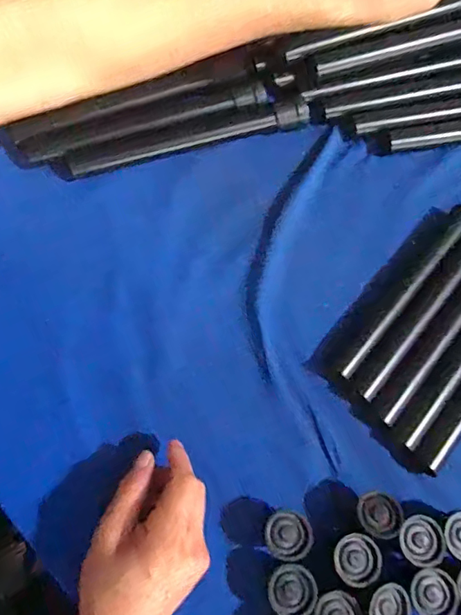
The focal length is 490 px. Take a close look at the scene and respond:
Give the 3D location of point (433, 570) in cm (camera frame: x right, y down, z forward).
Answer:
(14.8, 19.3, 38.2)

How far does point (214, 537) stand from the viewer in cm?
40.1

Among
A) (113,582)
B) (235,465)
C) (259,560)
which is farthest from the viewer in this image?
(235,465)

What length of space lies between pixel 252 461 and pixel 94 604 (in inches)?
6.25

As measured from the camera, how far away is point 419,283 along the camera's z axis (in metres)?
0.46

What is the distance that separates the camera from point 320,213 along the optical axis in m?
0.49

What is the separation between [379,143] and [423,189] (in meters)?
0.07

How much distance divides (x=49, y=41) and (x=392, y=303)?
1.127 feet

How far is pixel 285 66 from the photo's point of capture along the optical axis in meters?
0.50

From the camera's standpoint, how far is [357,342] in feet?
1.46

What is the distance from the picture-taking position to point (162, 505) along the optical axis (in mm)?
339

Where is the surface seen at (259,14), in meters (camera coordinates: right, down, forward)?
(0.020, -0.208, 0.340)

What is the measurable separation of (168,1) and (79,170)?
20.4 centimetres

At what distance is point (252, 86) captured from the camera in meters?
0.50

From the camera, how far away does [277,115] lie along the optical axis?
49.8 cm

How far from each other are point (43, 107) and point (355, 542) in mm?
381

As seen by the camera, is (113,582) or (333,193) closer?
(113,582)

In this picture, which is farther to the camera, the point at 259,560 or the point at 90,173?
the point at 90,173

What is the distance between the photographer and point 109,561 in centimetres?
33.0

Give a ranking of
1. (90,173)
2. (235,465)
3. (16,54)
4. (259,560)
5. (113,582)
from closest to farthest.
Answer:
(16,54) → (113,582) → (259,560) → (235,465) → (90,173)

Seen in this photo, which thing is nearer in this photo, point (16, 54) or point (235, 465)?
point (16, 54)

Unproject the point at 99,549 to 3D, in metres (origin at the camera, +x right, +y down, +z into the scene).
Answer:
(-0.090, 0.163, 0.335)

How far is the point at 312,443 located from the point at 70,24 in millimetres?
353
